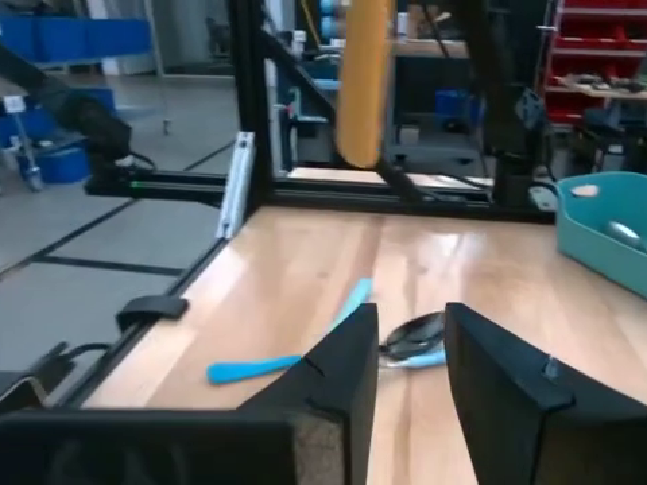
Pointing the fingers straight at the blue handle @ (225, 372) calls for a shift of 118 mm left and 150 mm down.
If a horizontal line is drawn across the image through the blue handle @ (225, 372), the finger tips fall above it.
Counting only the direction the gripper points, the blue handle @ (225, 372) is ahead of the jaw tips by 178 mm.
